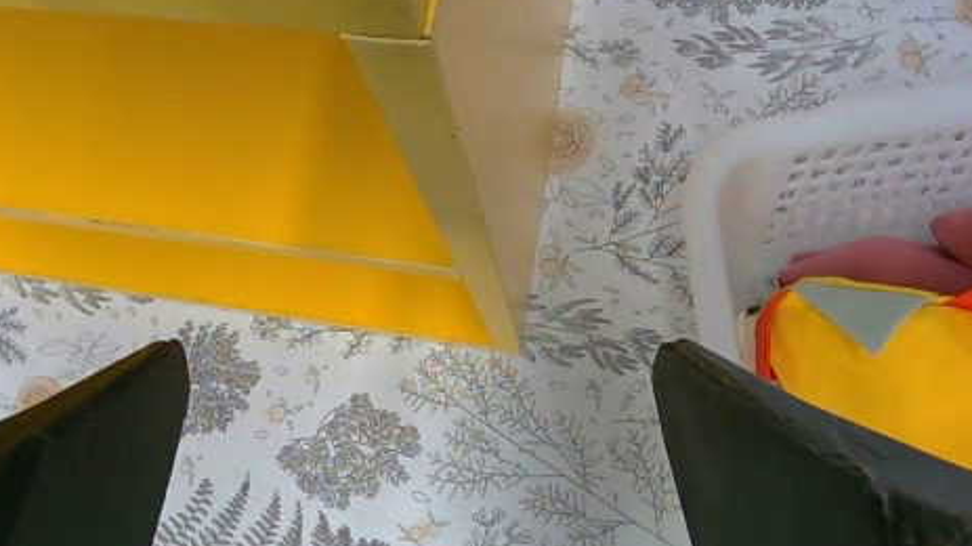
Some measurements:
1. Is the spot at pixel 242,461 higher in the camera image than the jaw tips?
No.
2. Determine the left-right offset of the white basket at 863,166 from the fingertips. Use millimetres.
About 188 mm to the right.
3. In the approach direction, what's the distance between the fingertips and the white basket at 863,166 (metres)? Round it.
Still 0.17 m.
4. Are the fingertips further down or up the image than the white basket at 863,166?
The fingertips are further down in the image.
